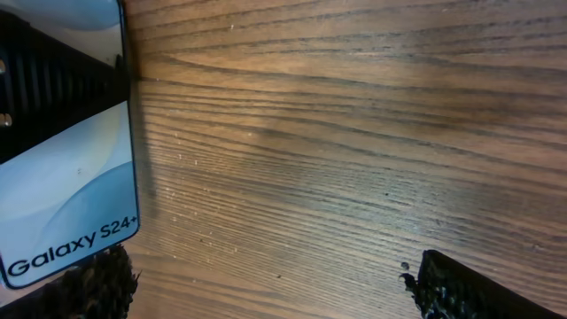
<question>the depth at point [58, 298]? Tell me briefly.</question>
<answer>The estimated depth of point [58, 298] from the camera is 6.2 centimeters.</answer>
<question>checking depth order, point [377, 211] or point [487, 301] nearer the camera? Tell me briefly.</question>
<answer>Looking at point [377, 211] and point [487, 301], what sits nearer the lens is point [487, 301].</answer>
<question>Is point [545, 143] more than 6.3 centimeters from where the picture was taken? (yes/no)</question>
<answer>yes</answer>
